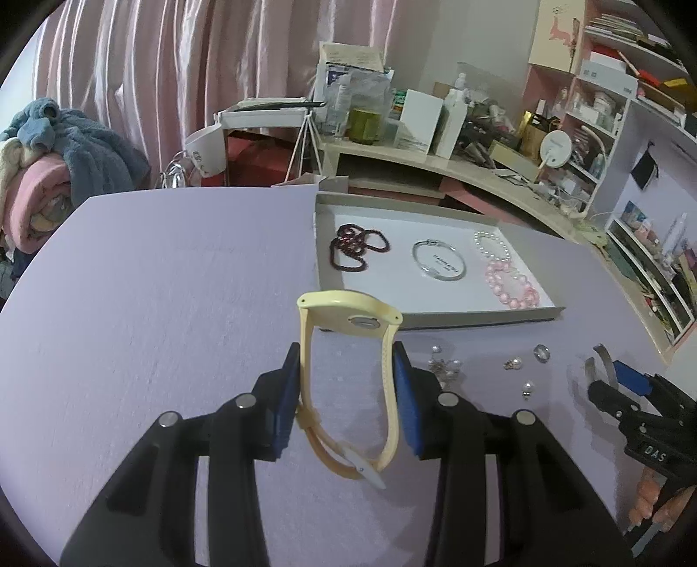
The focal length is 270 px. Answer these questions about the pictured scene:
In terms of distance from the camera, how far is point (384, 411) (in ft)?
0.571

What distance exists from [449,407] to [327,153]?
65.2cm

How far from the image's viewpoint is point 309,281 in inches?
9.96

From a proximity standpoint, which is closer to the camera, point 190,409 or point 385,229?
point 190,409

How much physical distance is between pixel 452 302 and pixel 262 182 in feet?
1.836

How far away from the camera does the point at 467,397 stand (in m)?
0.188

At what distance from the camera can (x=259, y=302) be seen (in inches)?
8.87

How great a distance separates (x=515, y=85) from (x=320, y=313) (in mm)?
1372

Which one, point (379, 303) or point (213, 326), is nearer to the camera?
point (379, 303)

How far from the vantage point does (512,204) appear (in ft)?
2.312

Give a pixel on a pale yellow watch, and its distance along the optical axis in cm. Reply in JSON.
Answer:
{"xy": [349, 316], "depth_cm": 12.0}

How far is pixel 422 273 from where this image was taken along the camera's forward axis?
11.30 inches

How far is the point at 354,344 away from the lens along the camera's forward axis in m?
0.211

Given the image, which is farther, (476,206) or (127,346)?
(476,206)

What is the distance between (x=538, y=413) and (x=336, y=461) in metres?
0.198

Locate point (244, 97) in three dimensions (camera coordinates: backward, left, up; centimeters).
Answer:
(-74.3, 37.4, 68.0)

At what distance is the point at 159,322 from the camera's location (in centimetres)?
18.9

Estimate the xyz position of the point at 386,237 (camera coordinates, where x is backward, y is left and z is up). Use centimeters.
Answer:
(-32.3, -4.7, 5.8)
